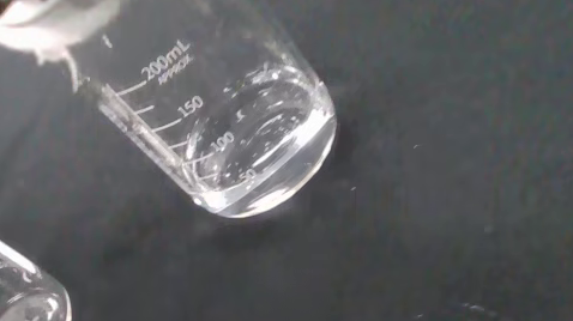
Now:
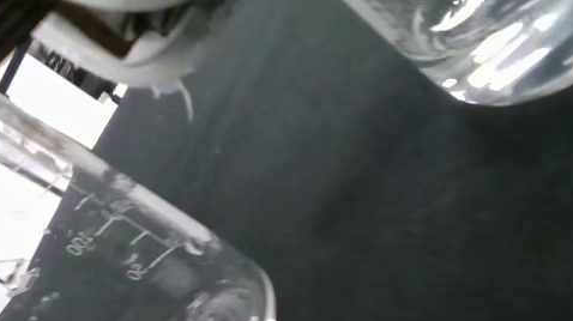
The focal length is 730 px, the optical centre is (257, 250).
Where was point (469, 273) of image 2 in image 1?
[174, 311]
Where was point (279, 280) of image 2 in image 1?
[73, 294]
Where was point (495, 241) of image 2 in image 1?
[187, 297]
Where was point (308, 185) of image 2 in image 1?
[93, 233]
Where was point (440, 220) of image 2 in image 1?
[165, 280]
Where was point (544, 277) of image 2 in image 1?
[203, 319]
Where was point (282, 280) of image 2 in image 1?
[75, 294]
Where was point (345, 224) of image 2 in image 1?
[115, 268]
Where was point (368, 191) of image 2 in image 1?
[130, 250]
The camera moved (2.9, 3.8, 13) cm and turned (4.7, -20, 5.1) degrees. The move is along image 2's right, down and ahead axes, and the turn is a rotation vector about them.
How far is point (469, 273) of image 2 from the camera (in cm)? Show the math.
In image 1: (174, 311)
Lens distortion: small
Without the rotation = (174, 311) rotated by (-4.7, 20, -5.1) degrees = (442, 370)
Shift in y = 370 - 273 = 97 px
Pixels from centre = 370 - 250 = 120 px
Depth = (focal length * move down - pixels from centre * move ahead) / shift = (730 * 3.8 - 120 * 13) / 97 = (2774 - 1560) / 97 = 1214 / 97 = 12.5 cm
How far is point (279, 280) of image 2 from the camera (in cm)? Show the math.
In image 1: (73, 294)
Lens distortion: small
Without the rotation = (73, 294) rotated by (-4.7, 20, -5.1) degrees = (338, 358)
Shift in y = 358 - 280 = 78 px
Pixels from centre = 358 - 250 = 108 px
Depth = (focal length * move down - pixels from centre * move ahead) / shift = (730 * 3.8 - 108 * 13) / 78 = (2774 - 1404) / 78 = 1370 / 78 = 17.6 cm
